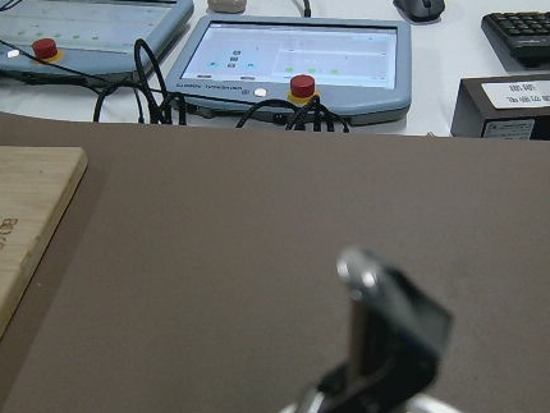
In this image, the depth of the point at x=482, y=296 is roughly 368mm.
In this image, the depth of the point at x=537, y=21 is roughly 819mm.
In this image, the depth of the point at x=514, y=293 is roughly 368mm.
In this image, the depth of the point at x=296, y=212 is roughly 433mm.
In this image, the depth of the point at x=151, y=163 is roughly 483mm.
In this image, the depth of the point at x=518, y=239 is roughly 403mm.
